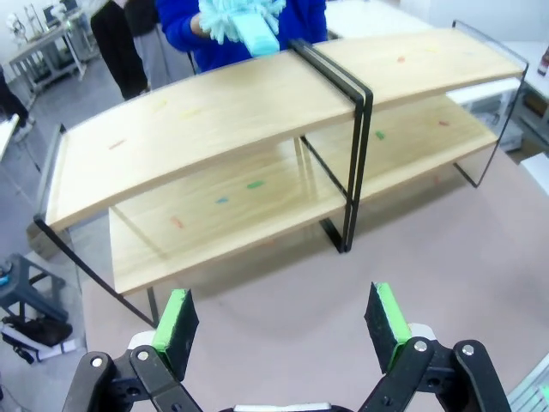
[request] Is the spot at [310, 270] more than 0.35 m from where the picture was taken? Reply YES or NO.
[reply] YES
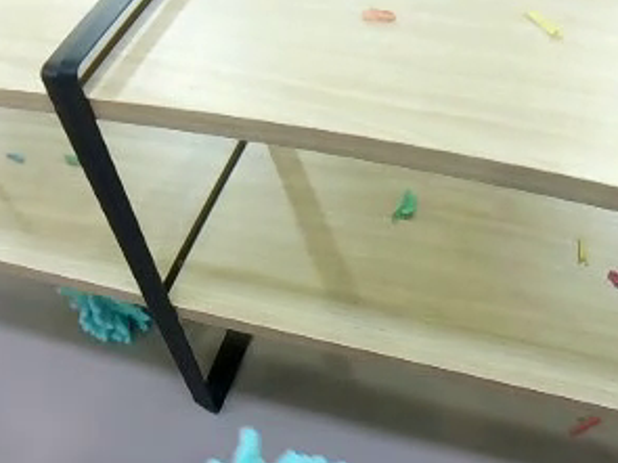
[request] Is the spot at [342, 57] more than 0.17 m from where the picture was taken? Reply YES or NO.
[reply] YES
